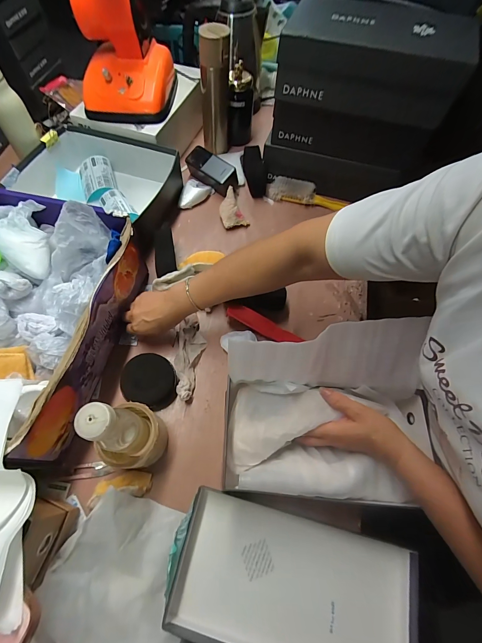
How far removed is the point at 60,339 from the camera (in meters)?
0.442

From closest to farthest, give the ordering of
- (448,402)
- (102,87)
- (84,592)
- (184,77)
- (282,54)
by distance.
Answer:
(448,402) → (84,592) → (282,54) → (102,87) → (184,77)

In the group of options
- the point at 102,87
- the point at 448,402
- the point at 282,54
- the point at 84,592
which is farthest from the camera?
the point at 102,87

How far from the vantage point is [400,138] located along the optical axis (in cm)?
58.3

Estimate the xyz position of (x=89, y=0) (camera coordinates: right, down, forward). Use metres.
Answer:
(-0.285, -0.593, 0.562)

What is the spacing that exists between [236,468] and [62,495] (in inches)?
10.77

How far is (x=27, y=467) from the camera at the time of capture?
0.362 meters

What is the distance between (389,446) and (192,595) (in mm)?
324

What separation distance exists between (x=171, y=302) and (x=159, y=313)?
0.027 meters

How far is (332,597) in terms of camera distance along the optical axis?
378 millimetres

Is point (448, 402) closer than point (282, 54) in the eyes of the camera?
Yes

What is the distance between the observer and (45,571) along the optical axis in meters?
0.335

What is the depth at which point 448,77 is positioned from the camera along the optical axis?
0.516m

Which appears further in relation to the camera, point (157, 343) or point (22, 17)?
point (22, 17)

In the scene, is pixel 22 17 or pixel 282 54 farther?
pixel 22 17

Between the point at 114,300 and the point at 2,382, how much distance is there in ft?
0.641

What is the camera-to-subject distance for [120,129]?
659 mm

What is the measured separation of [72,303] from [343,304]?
19.19 inches

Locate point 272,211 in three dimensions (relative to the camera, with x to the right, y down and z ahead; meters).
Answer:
(0.071, -0.256, 0.713)

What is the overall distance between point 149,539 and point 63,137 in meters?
0.841

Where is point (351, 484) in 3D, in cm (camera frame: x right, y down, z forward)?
(14.4, 21.8, 38.1)

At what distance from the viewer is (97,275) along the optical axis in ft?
1.547

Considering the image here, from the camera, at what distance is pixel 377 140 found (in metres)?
0.602
